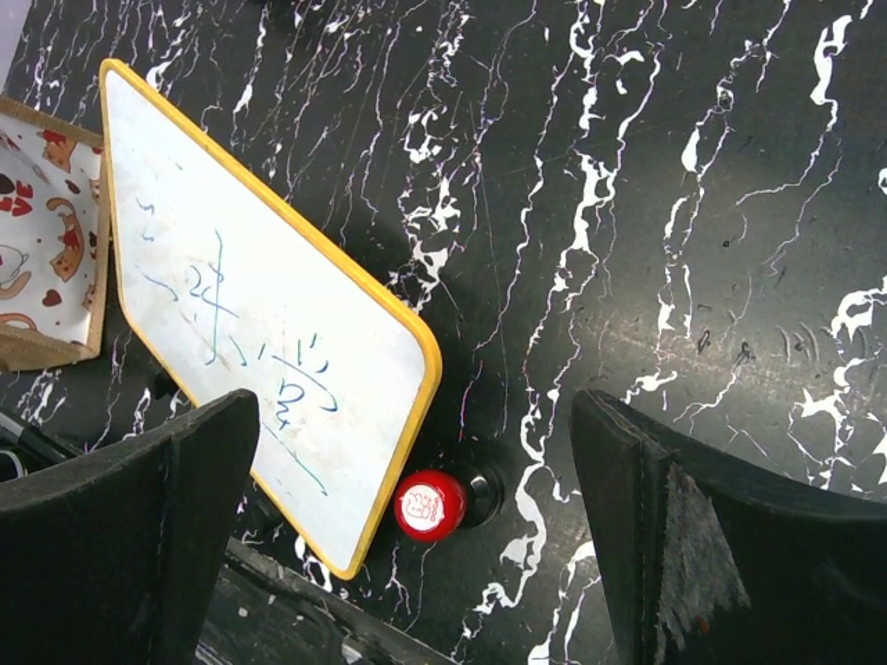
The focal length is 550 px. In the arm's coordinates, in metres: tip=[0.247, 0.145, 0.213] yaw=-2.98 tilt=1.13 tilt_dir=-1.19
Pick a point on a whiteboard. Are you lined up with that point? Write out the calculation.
Whiteboard: at (264, 347)
Where the gripper would land, going straight down: (563, 424)
Error right in the image ~ -0.148 m
Error up in the image ~ 0.043 m
Image right, in the arm's axes = (cos(yaw), sin(yaw)) = (cos(-2.98), sin(-2.98)) = (-0.987, -0.161)
Image up, in the arm's axes = (-sin(yaw), cos(yaw)) = (0.161, -0.987)
Move = error right * image right + error up * image up = -0.148 * (-0.987, -0.161) + 0.043 * (0.161, -0.987) = (0.153, -0.019) m
New position = tip + move = (0.247, 0.145) + (0.153, -0.019) = (0.400, 0.126) m
Distance to move = sqrt(0.153**2 + (-0.019)**2) = 0.154 m
Lined up (within 0.02 m)? 0.154 >= 0.02, so no
